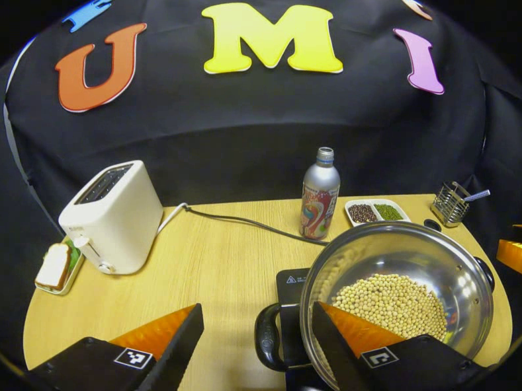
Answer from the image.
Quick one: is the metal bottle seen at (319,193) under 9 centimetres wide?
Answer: yes
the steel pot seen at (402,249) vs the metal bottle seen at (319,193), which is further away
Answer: the metal bottle
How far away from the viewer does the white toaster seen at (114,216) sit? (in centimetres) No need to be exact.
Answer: 27 centimetres
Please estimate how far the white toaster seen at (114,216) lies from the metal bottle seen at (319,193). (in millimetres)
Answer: 319 millimetres
